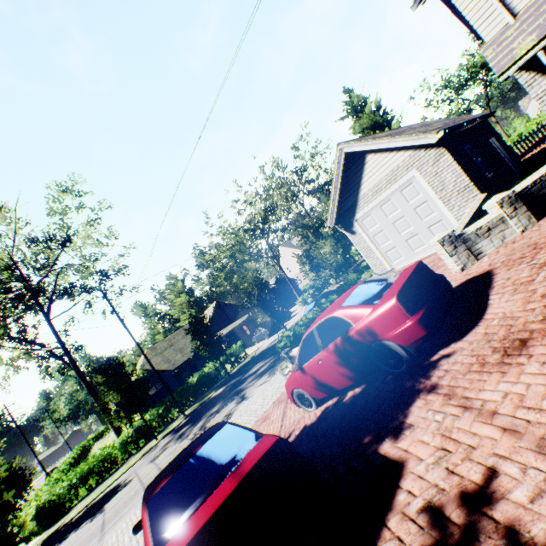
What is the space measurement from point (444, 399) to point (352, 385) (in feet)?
9.43

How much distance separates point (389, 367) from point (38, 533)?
387 inches

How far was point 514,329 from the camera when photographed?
3414 millimetres

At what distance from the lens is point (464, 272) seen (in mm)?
6031

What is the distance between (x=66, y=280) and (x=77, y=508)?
17885 millimetres

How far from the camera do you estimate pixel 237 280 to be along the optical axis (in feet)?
57.1

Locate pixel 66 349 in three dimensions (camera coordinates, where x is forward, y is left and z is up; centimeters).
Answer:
(2325, 1762, -650)

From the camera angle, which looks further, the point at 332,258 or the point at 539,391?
the point at 332,258

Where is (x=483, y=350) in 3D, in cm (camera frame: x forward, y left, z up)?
(355, -274, -100)

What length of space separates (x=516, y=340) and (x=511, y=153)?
1779cm

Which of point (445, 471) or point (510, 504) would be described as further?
point (445, 471)

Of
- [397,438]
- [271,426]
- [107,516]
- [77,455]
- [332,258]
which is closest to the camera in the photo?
[397,438]

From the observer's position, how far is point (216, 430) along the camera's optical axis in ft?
13.0

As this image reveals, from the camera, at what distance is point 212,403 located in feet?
63.7

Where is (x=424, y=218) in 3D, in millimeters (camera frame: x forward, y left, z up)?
(10977, -6089, 2178)

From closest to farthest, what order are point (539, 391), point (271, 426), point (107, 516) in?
point (539, 391) → point (271, 426) → point (107, 516)

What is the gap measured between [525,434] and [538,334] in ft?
4.26

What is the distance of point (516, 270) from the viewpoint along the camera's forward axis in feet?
15.1

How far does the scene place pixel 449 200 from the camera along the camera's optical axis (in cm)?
1010

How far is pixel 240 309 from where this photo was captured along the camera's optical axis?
1641 cm

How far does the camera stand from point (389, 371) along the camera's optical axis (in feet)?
15.7

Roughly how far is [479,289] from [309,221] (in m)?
17.4

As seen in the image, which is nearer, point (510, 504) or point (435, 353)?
point (510, 504)
